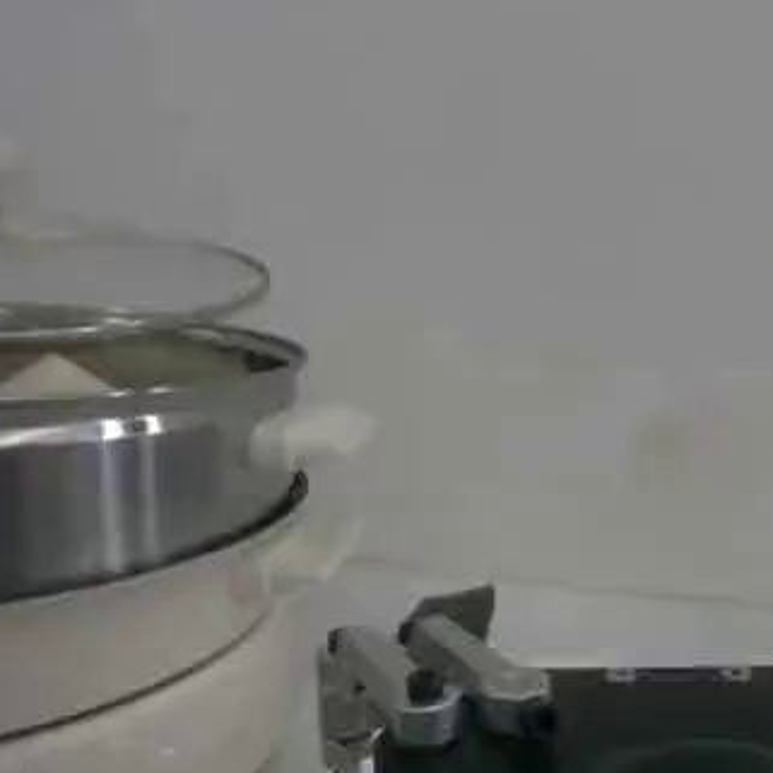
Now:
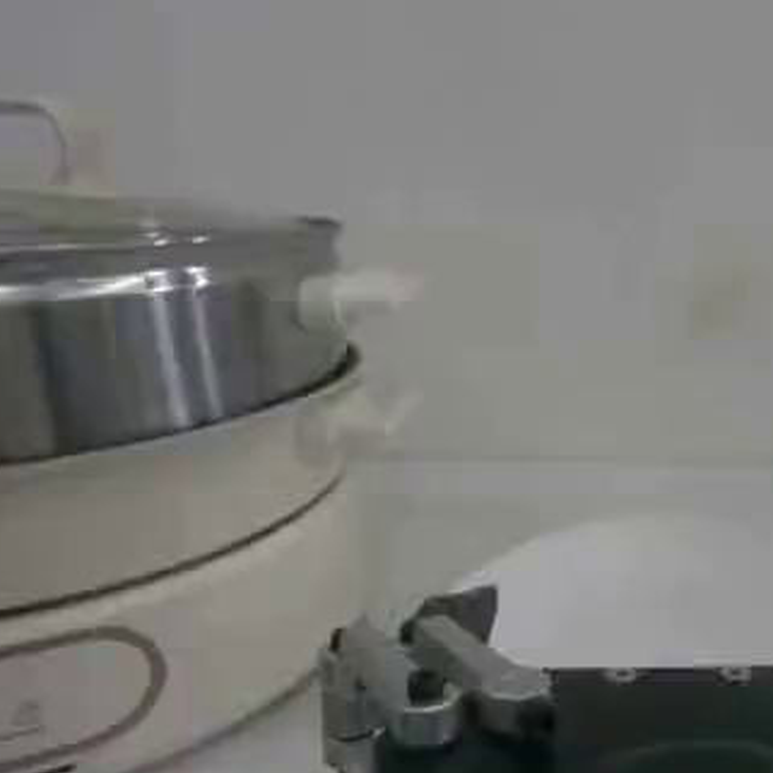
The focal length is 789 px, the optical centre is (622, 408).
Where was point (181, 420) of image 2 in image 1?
[115, 567]
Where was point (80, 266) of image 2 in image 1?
[28, 414]
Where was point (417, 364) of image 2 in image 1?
[366, 468]
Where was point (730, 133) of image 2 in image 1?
[699, 284]
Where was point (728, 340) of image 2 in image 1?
[677, 479]
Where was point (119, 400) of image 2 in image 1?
[51, 547]
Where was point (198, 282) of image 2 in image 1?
[150, 430]
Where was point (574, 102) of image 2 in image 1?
[552, 236]
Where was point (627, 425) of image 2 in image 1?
[569, 550]
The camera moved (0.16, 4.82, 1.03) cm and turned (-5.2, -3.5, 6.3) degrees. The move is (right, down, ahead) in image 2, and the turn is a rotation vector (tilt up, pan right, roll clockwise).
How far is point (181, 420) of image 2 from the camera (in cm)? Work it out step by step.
In image 1: (115, 567)
Lens distortion: small
Without the rotation = (115, 567) rotated by (5.2, 3.5, -6.3) degrees = (203, 539)
Disparity in y = 539 - 420 = 119 px
Pixels from centre = 539 - 408 = 131 px
Depth = (focal length × move down - pixels from centre × move ahead) / disparity = (789 × 4.82 - 131 × 1.03) / 119 = (3802.98 - 134.93) / 119 = 3668.05 / 119 = 30.8 cm
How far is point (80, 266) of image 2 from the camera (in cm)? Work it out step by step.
In image 1: (28, 414)
Lens distortion: too large to triangulate
Depth by eye ≈ 27.4 cm
